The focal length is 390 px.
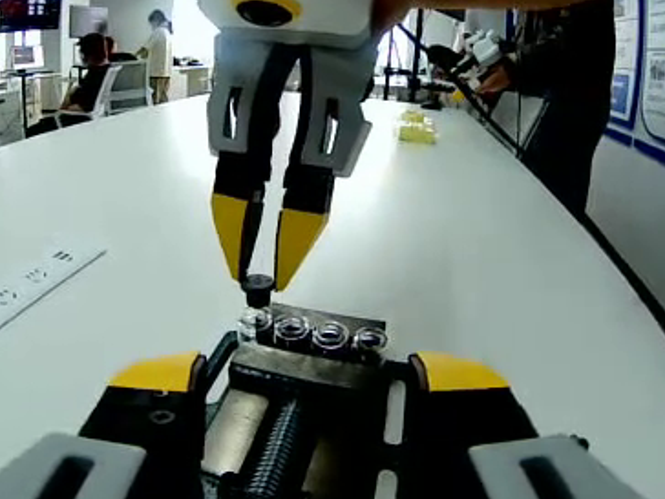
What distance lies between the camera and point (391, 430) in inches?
8.19

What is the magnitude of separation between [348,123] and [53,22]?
3.52m

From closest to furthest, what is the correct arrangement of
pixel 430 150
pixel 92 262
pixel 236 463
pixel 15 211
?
1. pixel 236 463
2. pixel 92 262
3. pixel 15 211
4. pixel 430 150

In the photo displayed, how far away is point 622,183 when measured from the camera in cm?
193.7

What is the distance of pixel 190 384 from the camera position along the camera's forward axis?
0.308 ft

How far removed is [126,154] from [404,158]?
561 mm

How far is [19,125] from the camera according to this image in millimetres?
2248

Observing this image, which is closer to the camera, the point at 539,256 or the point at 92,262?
the point at 92,262

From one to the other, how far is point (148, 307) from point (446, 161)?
665mm

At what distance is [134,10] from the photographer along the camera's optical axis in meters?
4.75

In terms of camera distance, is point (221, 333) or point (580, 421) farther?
point (221, 333)

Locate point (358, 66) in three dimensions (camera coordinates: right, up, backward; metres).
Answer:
(0.013, 0.087, -0.169)

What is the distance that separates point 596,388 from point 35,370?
1.301ft

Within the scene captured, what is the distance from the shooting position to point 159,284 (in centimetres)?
31.6

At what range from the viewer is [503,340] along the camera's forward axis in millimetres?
282

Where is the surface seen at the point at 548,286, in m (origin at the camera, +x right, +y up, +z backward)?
(0.223, -0.046, -0.355)

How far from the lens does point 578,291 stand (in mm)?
344

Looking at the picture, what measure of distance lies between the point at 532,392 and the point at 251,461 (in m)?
0.19

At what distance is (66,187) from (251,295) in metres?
0.47

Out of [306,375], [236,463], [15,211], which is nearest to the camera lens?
[236,463]

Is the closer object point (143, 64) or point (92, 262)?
point (92, 262)

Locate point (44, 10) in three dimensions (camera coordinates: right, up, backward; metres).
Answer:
(-2.402, 1.842, -2.032)

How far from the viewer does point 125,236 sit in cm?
38.0
